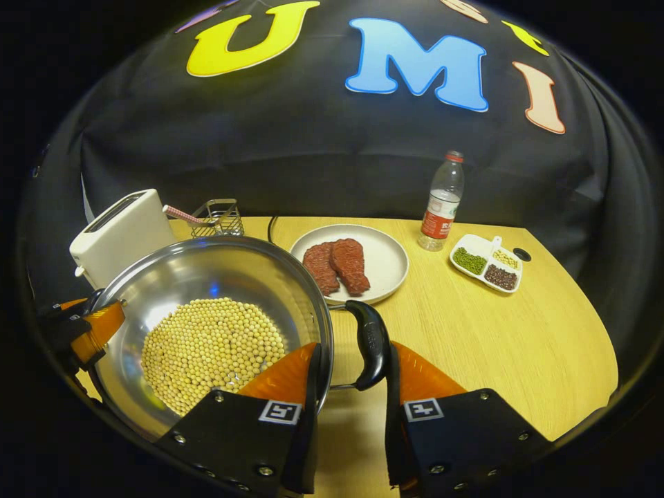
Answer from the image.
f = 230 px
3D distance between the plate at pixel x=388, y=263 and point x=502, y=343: 25 cm
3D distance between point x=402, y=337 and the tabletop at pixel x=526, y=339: 22 cm
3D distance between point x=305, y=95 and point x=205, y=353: 53 cm
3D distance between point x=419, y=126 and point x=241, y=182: 45 cm
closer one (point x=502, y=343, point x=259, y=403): Point x=259, y=403
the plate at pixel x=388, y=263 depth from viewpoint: 38 cm
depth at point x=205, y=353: 17 cm
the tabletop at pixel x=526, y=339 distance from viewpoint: 22 cm
